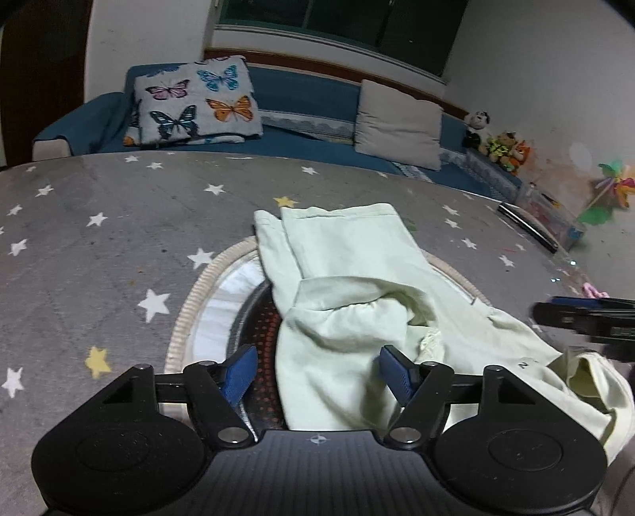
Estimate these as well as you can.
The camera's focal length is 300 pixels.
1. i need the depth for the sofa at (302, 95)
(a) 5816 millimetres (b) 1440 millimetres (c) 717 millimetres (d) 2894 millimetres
(b) 1440 millimetres
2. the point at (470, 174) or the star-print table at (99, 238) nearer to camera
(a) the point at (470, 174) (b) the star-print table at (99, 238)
(b) the star-print table at (99, 238)
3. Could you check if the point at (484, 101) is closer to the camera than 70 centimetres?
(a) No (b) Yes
(a) No
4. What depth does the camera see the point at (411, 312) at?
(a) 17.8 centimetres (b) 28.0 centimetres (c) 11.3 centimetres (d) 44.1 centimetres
(a) 17.8 centimetres
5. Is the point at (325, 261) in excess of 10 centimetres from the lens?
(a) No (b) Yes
(b) Yes
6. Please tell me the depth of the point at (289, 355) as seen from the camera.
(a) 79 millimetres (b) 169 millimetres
(b) 169 millimetres
